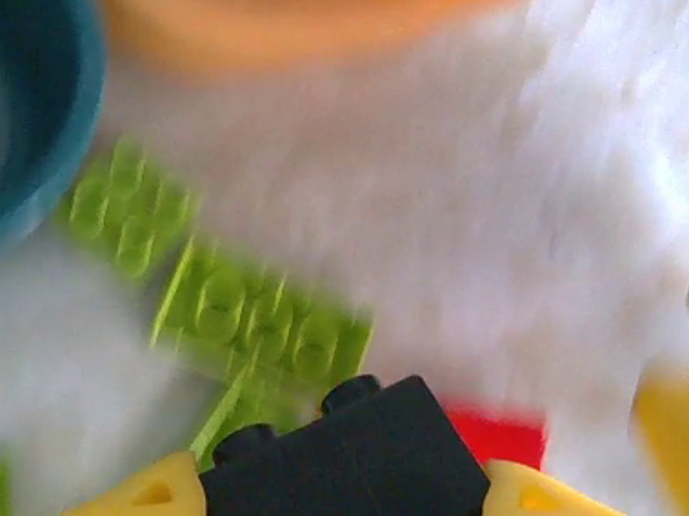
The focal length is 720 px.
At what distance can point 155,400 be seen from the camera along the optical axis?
0.717ft

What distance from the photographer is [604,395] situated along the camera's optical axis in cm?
29.0

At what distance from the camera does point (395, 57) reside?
0.890ft

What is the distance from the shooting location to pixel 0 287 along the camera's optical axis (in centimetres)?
20.5

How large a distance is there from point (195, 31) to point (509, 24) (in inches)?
6.60

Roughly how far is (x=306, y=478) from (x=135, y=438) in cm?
14.5

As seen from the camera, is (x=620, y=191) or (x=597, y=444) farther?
(x=620, y=191)

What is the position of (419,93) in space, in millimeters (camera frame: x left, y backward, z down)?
(-29, -273, -63)

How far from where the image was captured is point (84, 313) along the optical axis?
0.701 ft

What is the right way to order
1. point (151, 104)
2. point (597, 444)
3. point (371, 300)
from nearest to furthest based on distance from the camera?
point (151, 104)
point (371, 300)
point (597, 444)

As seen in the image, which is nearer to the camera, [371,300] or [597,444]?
[371,300]

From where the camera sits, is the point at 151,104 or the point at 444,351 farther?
the point at 444,351

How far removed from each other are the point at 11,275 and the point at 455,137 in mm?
165

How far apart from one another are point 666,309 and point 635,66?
0.111 metres

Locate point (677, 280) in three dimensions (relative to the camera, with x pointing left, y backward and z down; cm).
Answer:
(-14.6, -31.5, 1.0)

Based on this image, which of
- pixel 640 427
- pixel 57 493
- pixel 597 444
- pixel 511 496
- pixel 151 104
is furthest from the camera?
pixel 597 444

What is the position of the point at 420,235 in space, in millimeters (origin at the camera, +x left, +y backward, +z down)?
(-28, -265, -8)

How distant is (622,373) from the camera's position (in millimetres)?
295

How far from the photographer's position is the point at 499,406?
268mm

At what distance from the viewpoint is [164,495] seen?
82 mm

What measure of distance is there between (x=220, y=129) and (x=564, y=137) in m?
0.147

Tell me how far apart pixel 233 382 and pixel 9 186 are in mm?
85

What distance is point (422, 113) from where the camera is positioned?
0.273m
